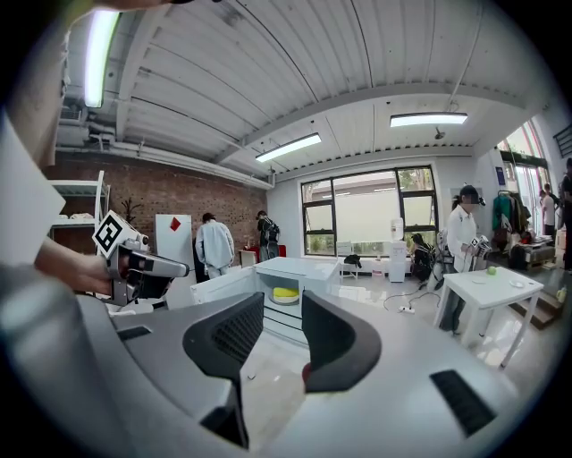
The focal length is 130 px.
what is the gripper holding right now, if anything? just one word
nothing
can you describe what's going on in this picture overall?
it's a wide fisheye view of a bright indoor workspace with white furniture, a brick wall and big windows. several people are standing around the room, and one in a white top and dark cap is by a white table on the right. dark gripper jaws are open in the foreground.
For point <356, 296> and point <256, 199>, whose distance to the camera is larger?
point <256, 199>
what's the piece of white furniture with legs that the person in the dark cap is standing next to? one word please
table
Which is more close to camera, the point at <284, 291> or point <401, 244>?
the point at <284, 291>
